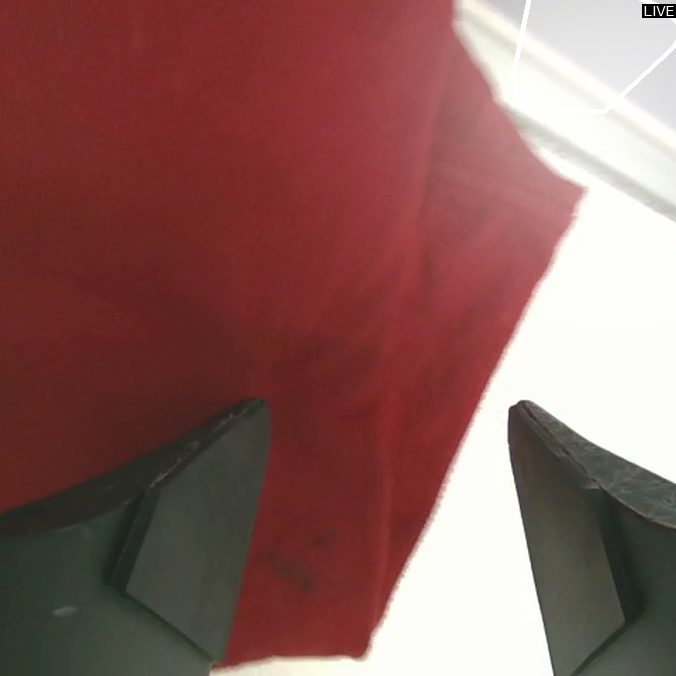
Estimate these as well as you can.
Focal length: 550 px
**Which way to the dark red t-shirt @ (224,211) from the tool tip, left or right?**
left

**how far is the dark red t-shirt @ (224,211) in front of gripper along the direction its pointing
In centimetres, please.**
2.8 cm

